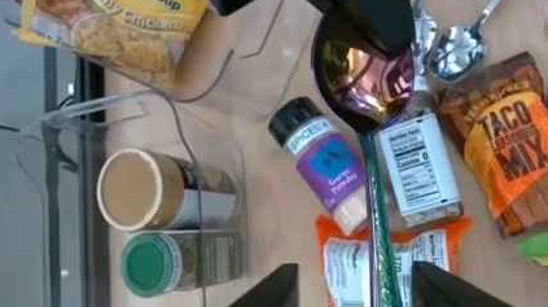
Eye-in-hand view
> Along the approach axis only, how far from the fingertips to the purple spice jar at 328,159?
21.0 cm in the pointing direction.
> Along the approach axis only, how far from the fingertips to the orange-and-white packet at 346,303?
17.2 cm in the pointing direction.
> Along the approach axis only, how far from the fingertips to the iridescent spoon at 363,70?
4.9 cm in the pointing direction.
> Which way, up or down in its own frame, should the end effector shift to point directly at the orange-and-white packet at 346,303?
Move the gripper down.
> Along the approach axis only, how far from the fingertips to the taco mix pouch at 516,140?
19.1 cm in the pointing direction.
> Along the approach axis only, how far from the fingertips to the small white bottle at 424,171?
18.5 cm in the pointing direction.
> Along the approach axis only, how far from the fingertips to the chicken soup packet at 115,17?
29.0 cm in the pointing direction.
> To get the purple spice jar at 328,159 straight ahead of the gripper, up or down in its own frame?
For pointing at the purple spice jar at 328,159, the required vertical shift in the tool frame is down.
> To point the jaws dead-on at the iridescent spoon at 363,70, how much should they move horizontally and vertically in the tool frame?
The sideways and vertical offset from the gripper's axis to the iridescent spoon at 363,70 is 0.7 cm to the right and 4.9 cm up.
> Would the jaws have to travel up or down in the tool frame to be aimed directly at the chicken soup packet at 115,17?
Go up.
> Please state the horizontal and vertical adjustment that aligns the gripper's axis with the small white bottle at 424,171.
You'd move 6.7 cm to the right and 2.4 cm down.
